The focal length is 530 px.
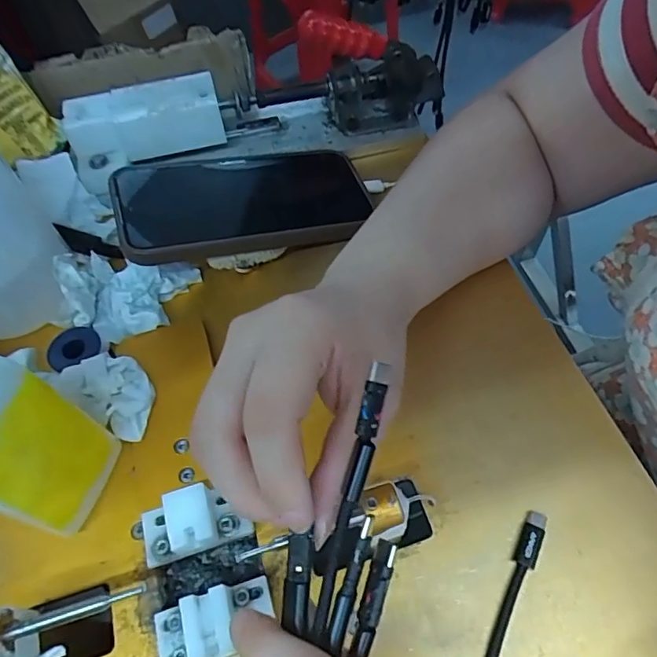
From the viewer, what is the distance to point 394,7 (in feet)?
2.162

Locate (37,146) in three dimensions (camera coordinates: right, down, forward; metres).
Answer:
(-0.212, -0.132, 0.384)

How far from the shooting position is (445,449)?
27.8 centimetres

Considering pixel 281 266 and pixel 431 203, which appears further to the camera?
pixel 281 266

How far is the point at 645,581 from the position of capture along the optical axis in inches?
9.54

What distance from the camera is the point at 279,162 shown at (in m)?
0.365

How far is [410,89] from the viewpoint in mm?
408

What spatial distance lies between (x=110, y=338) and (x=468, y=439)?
219mm

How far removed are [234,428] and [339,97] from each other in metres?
0.307

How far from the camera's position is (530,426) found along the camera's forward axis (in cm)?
28.4

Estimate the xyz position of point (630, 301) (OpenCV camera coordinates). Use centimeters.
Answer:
(17.1, -1.5, 29.9)

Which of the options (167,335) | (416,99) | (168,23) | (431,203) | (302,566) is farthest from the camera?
(168,23)

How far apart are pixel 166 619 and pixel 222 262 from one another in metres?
0.194

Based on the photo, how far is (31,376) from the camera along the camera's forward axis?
0.215 metres

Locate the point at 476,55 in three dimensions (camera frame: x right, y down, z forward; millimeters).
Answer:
(404, -745, 1442)

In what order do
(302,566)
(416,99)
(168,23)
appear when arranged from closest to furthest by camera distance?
(302,566)
(416,99)
(168,23)

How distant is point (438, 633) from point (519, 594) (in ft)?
0.133

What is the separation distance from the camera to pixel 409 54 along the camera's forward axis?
0.379 meters

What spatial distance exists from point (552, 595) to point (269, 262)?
23.9cm

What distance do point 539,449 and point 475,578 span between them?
0.245 ft

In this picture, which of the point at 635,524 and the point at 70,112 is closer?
the point at 635,524

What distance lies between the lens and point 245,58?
0.415 meters

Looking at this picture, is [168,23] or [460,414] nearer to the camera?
[460,414]
